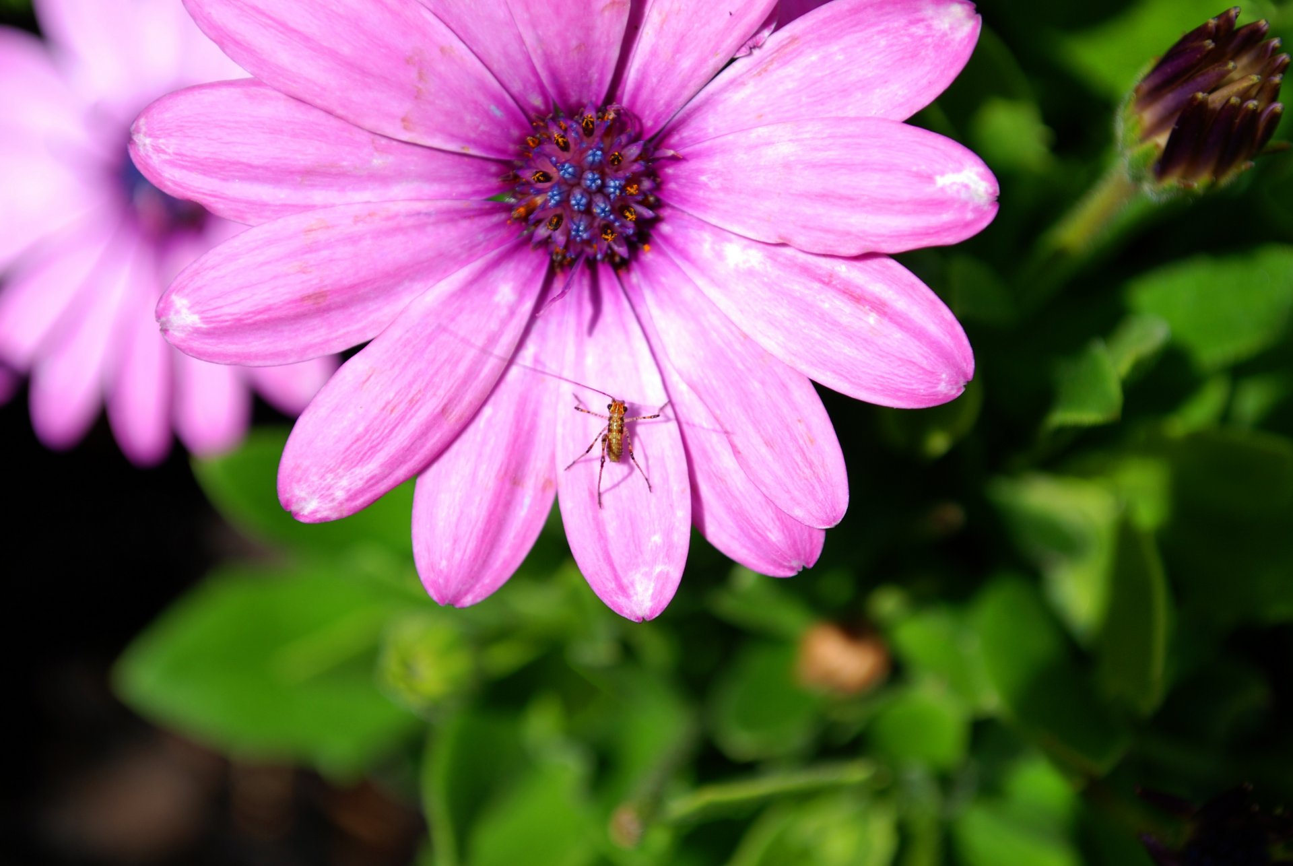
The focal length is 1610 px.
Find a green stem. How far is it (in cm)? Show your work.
Position in the image: (766, 790)
Opposite edges: (665, 808), (874, 767)
Apparent span = √((874 - 665)² + (808 - 767)²) = 213 px
Real span ≈ 1.7 cm
Distance = focal length · real span / apparent span = 1610 · 1.7 / 213 = 12.8 cm
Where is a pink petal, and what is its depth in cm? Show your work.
Position in the image: (289, 155)
Opposite edges: (133, 137), (503, 186)
Apparent span = √((503 - 133)² + (186 - 137)²) = 373 px
Real span ≈ 2.5 cm
Distance = focal length · real span / apparent span = 1610 · 2.5 / 373 = 10.8 cm
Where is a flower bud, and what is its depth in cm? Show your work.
Position in the image: (1205, 105)
Opposite edges: (1143, 180), (1269, 25)
Apparent span = √((1269 - 1143)² + (180 - 25)²) = 200 px
Real span ≈ 1.4 cm
Distance = focal length · real span / apparent span = 1610 · 1.4 / 200 = 11.3 cm
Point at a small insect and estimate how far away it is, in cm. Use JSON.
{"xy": [613, 438], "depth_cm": 11.2}
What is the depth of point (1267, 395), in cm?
14.5
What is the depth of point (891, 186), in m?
0.104
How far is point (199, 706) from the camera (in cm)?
18.2
